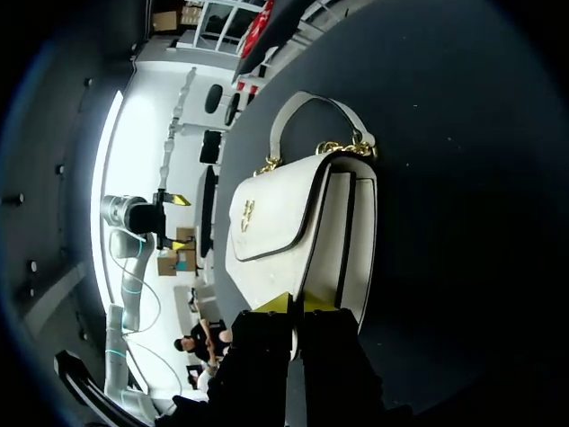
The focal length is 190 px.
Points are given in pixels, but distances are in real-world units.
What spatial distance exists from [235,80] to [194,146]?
1976 millimetres

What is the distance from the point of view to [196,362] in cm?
269.9

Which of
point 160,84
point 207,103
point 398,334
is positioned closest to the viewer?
point 398,334

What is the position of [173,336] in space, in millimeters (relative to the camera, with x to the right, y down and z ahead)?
(-2049, 2193, 2479)

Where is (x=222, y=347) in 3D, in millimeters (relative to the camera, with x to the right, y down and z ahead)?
(-877, 1810, 2026)

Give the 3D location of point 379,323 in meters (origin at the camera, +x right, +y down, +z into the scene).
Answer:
(0.068, 0.079, 0.108)

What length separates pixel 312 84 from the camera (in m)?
0.21

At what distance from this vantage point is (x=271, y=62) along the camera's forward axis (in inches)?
103.11

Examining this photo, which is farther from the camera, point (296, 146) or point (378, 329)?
point (296, 146)

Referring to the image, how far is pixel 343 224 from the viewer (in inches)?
4.15

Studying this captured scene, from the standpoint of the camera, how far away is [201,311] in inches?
94.11

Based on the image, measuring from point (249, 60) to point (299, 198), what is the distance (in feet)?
3.46

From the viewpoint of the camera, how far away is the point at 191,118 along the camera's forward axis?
8.306 ft

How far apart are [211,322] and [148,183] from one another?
2.22 meters

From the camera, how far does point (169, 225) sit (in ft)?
8.04

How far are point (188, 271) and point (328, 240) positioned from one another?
278.6cm

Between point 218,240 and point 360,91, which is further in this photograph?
point 218,240

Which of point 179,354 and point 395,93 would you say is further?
point 179,354

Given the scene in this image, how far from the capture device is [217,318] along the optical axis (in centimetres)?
250.5

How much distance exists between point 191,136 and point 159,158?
914mm

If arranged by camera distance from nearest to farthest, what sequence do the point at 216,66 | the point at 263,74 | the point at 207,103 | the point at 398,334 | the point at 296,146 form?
the point at 398,334
the point at 296,146
the point at 207,103
the point at 216,66
the point at 263,74

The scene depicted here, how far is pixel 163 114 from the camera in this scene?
2191 millimetres

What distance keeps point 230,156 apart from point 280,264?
547 millimetres
